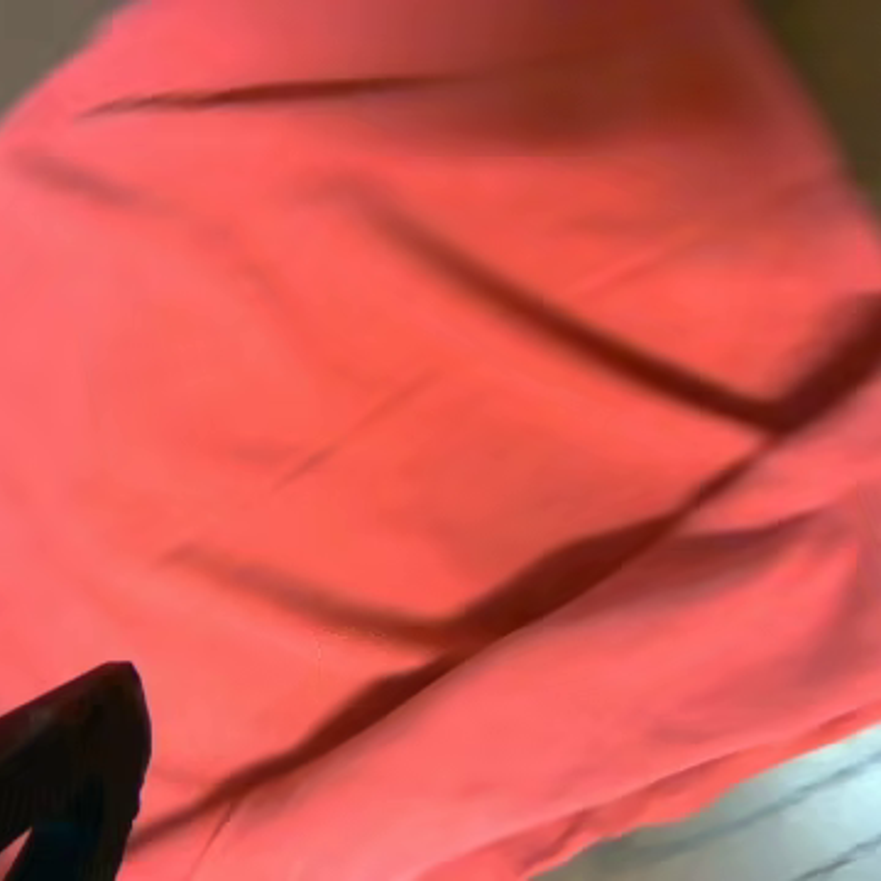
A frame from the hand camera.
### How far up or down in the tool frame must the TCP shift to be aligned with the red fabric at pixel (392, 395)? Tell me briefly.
Move 2.3cm down.

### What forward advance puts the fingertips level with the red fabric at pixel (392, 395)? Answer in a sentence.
The gripper's remaining advance to be level with the red fabric at pixel (392, 395) is 16.7cm.

